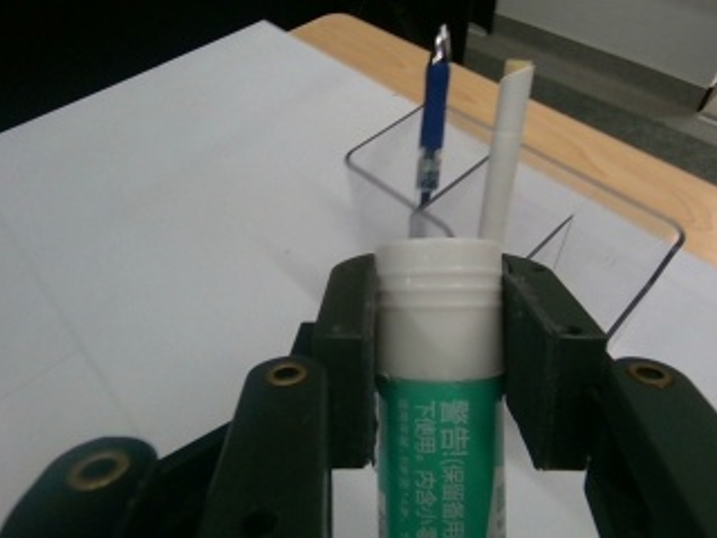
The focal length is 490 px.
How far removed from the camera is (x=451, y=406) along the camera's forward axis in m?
0.08

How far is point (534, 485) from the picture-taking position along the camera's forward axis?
0.710 ft

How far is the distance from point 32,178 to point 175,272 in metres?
0.16

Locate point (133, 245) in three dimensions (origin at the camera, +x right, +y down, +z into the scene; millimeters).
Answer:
(-147, -16, 331)

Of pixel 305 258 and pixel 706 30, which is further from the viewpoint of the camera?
pixel 706 30

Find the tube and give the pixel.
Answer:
(438, 382)

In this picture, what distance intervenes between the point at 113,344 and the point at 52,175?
0.575 ft

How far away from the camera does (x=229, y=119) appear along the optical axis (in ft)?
1.36

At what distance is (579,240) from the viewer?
21.4 cm

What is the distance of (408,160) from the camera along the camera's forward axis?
0.24m

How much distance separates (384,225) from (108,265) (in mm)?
200

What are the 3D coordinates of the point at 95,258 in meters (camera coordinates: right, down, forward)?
(-0.169, -0.007, 0.326)

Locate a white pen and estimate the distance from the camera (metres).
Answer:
[503,158], 0.204 metres

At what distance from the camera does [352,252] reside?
0.31 m

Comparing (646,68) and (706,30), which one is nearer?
(706,30)

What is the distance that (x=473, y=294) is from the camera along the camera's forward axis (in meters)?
0.09

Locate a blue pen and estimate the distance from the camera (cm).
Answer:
(433, 124), 22.6 cm

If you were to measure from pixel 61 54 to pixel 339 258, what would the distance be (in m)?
0.82

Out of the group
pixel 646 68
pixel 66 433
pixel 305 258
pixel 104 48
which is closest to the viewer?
pixel 66 433

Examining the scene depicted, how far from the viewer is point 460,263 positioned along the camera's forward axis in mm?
90
